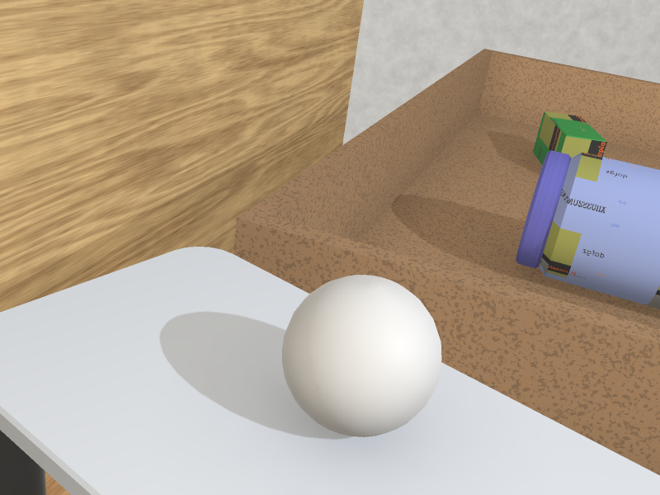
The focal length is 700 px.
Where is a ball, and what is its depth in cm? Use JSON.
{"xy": [361, 355], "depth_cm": 16.7}
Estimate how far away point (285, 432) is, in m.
0.19
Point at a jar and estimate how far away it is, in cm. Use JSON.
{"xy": [596, 226], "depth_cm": 40.0}
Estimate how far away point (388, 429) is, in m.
0.18
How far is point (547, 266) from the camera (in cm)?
42.6
